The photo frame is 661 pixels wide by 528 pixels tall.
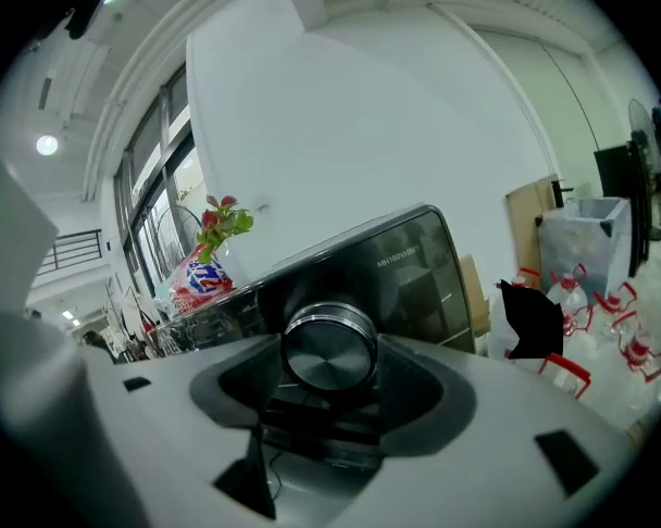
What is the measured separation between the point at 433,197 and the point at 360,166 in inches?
16.21

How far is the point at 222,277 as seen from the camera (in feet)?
1.076

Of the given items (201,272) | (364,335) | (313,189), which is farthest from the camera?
(313,189)

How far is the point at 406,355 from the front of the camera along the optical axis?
64mm

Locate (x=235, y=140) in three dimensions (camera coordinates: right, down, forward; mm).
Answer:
(-641, -826, 844)

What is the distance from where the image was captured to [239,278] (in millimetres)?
229

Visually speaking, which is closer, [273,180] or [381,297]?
[381,297]

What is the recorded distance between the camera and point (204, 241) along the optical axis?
0.225 m

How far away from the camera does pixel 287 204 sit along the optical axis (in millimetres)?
894

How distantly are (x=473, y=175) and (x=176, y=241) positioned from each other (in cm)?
281.1

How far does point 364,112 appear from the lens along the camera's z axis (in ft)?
2.229

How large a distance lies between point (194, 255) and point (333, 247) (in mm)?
407

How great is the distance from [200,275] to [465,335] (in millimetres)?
427

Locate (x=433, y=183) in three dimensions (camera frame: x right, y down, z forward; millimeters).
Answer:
(532, -412, 713)

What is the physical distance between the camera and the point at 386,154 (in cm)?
72.5

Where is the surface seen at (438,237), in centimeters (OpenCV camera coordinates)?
(6.9, -1.6, 9.3)

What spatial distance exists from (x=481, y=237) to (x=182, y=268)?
125.9 centimetres

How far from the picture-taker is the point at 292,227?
0.922 m

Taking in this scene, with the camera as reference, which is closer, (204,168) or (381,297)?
(381,297)

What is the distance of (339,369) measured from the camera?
95 mm

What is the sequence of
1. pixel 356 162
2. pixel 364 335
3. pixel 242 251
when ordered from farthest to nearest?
pixel 356 162 > pixel 242 251 > pixel 364 335

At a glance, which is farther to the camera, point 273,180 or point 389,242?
point 273,180

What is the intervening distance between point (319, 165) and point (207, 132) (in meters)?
1.013
